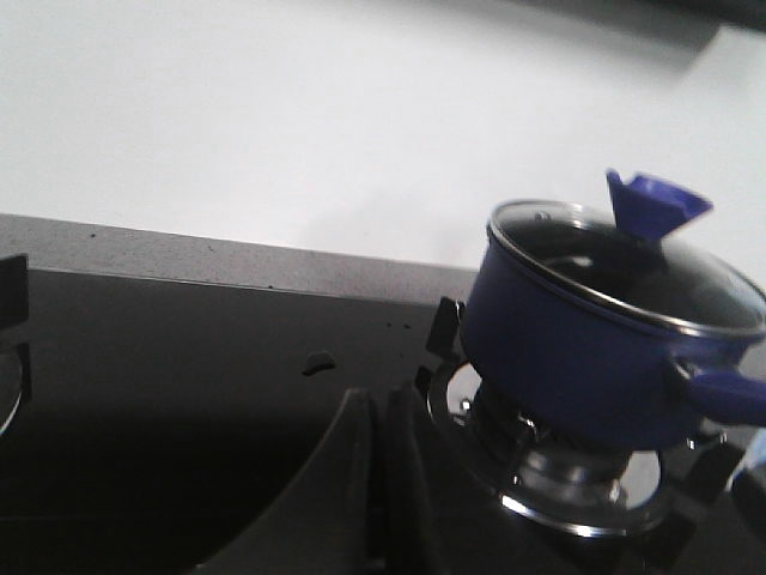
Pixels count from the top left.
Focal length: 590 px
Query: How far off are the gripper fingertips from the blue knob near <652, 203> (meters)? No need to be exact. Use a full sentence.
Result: Distance from the claw tips to the blue knob near <652, 203> is estimated at 0.25 m.
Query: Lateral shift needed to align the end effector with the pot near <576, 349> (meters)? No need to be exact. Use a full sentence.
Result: Measured left/right from the fingertips, the pot near <576, 349> sits 0.10 m right.
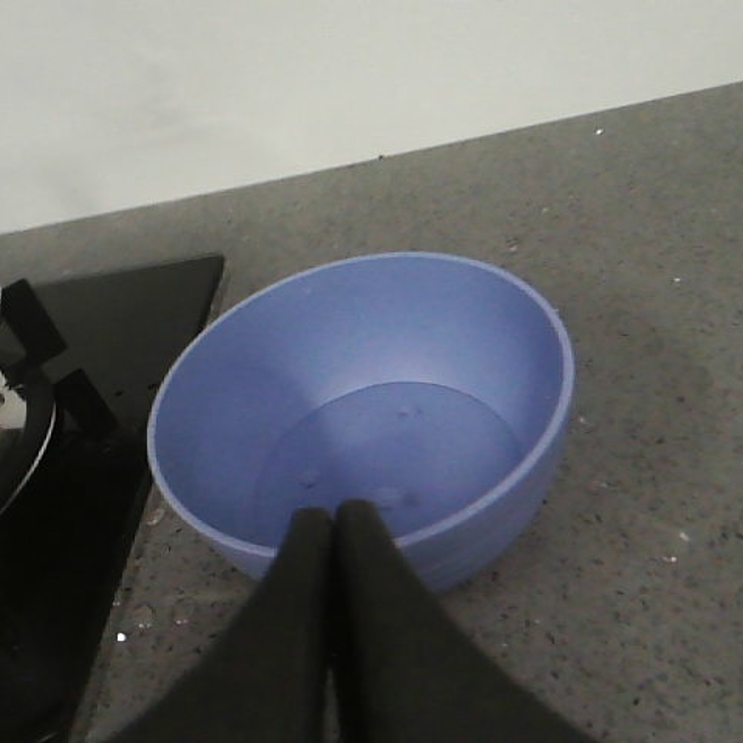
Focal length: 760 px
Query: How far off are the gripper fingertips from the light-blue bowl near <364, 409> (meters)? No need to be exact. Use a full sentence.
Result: Distance from the claw tips to the light-blue bowl near <364, 409> is estimated at 0.22 m.
